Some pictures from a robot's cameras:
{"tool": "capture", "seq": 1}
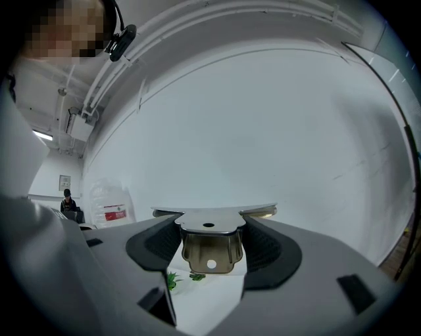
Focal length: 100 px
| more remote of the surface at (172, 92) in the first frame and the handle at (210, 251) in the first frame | surface at (172, 92) in the first frame |
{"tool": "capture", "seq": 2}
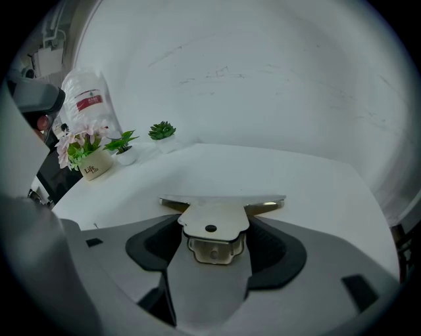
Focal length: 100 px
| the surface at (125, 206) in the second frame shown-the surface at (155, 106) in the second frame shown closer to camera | surface at (125, 206) in the second frame shown |
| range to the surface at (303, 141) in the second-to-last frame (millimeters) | 349 |
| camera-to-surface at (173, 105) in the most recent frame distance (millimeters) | 306 |
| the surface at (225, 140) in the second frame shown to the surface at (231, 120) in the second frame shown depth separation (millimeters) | 43 |
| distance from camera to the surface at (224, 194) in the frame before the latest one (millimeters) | 434 |
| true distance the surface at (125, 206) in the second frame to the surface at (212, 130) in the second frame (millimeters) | 302 |
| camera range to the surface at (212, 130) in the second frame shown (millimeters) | 313 |
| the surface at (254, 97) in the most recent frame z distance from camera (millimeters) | 215 |
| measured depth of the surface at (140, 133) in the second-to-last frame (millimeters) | 737 |
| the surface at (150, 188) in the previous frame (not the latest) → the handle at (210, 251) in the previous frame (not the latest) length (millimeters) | 655 |
